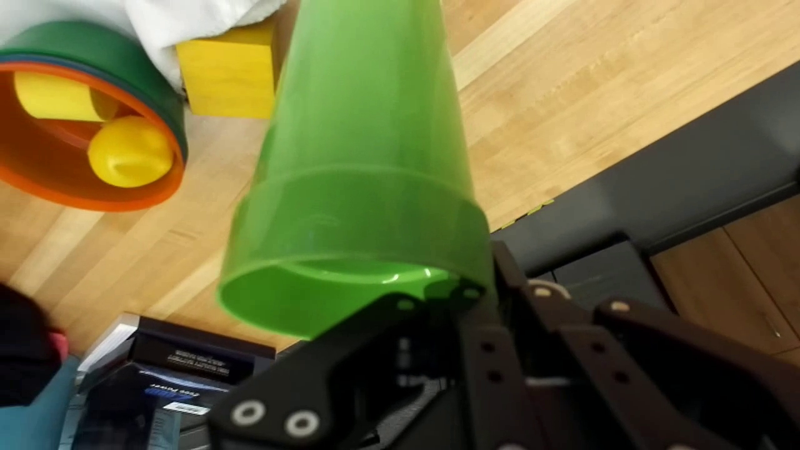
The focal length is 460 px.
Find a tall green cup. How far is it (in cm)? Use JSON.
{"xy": [362, 156], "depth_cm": 12.5}
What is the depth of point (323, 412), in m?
0.085
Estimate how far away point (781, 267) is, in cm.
190.6
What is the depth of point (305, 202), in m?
0.118
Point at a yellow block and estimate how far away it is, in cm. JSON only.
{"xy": [228, 78], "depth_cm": 26.7}
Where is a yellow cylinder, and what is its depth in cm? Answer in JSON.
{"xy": [59, 97], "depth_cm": 25.2}
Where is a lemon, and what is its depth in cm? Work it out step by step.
Position in the image: (130, 152)
Opposite edges: (113, 119), (146, 184)
Span in the image = √((146 − 113)² + (184 − 119)²) = 73 px
Real span ≈ 4.5 cm
Depth = focal length × real span ÷ span in the image = 460 × 4.5 ÷ 73 = 28.4 cm
